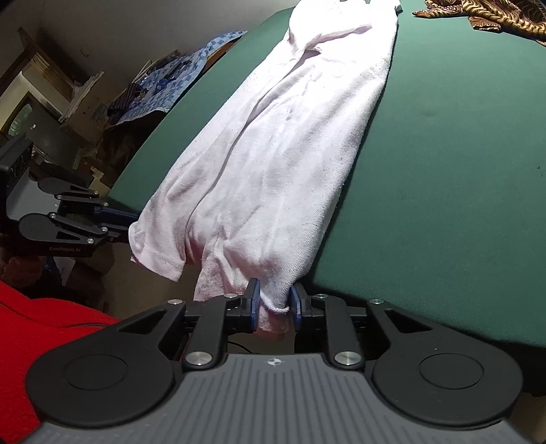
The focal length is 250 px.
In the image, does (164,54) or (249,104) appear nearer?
(249,104)

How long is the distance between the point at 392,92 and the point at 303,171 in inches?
5.72

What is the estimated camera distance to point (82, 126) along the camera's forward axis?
103.2 cm

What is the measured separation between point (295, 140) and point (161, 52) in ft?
4.423

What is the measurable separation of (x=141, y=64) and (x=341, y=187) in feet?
5.363

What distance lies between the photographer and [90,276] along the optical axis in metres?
1.599

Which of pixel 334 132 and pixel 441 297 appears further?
pixel 334 132

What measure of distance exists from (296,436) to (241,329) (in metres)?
0.059

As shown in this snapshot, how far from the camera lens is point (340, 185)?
0.622 ft

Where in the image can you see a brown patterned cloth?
(484,13)

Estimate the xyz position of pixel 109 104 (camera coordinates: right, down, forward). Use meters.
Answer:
(-0.953, -0.691, 1.119)

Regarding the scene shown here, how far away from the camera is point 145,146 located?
472mm

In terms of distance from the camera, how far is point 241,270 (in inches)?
7.27

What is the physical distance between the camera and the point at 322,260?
0.589ft

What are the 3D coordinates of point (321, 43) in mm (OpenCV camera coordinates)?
(73, -286, 325)

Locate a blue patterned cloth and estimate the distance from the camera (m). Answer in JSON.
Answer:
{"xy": [177, 79], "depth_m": 0.700}

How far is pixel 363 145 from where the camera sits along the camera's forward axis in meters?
0.212

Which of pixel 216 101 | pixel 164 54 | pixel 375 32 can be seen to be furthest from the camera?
pixel 164 54

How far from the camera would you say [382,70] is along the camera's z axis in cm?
24.0
